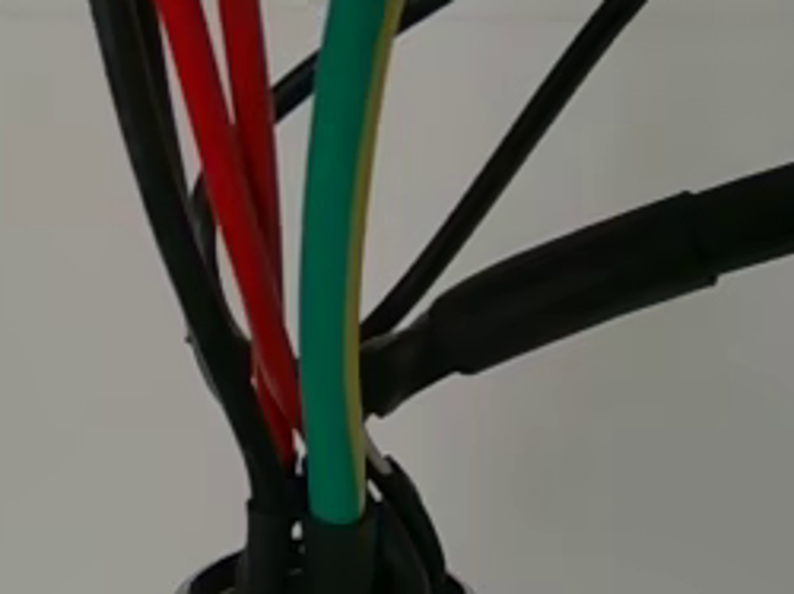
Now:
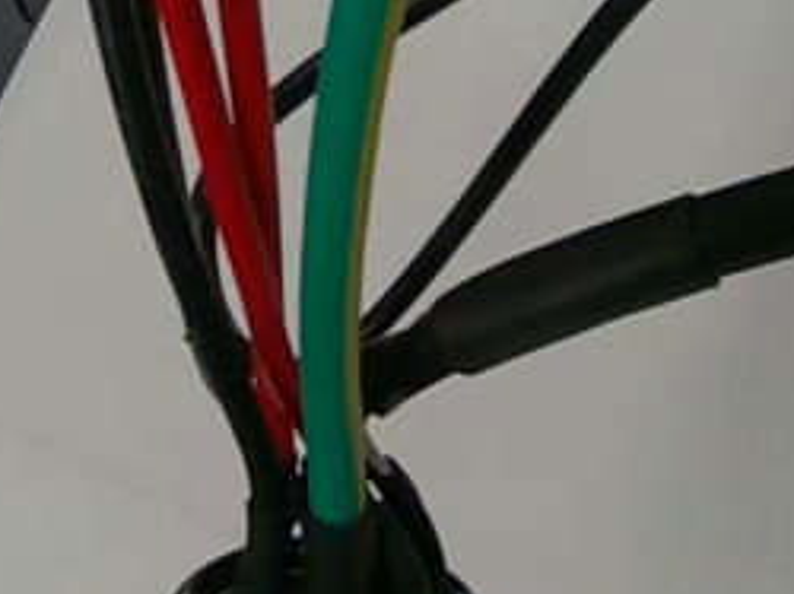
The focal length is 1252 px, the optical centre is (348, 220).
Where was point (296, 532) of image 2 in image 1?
on the gripper
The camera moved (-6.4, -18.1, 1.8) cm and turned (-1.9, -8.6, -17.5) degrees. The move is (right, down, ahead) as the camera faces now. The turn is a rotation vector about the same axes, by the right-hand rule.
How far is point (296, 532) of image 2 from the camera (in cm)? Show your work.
Match in image 1: it moves with the camera, so can't triangulate
Depth ≈ 9.3 cm
